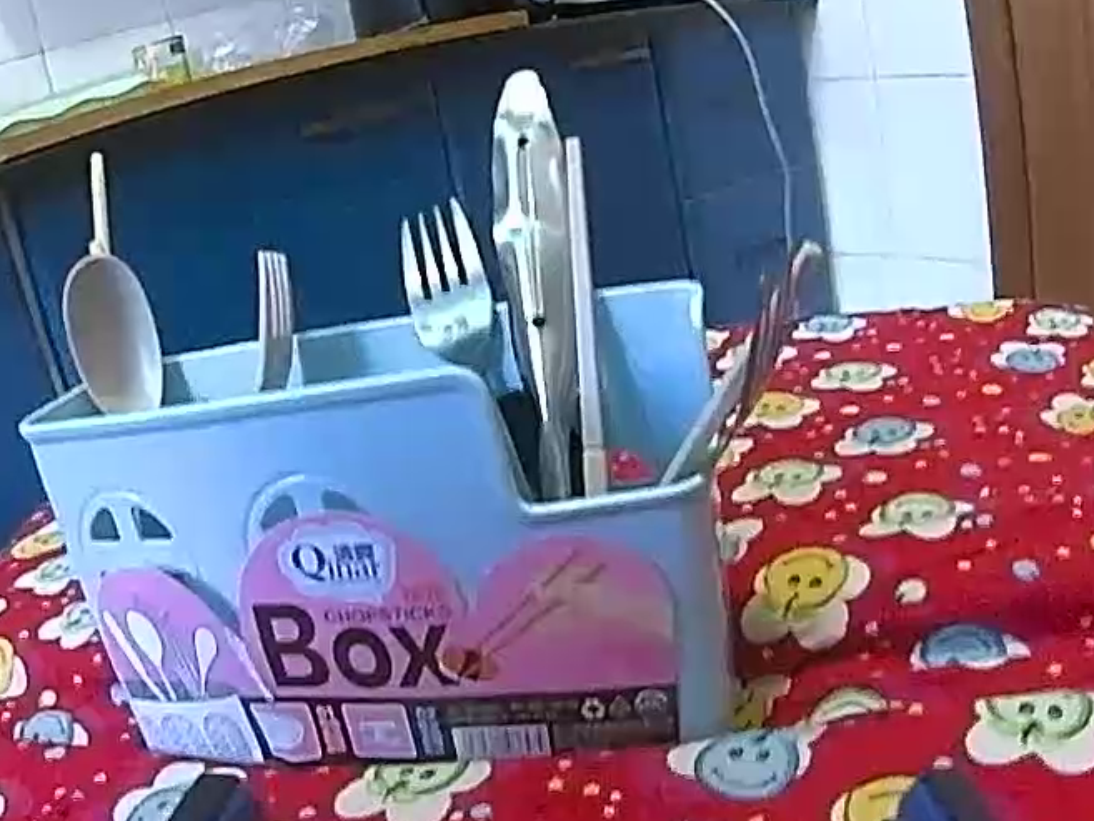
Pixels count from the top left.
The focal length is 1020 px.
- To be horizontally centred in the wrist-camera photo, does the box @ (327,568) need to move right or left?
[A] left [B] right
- B
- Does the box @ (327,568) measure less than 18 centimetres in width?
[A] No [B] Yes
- B
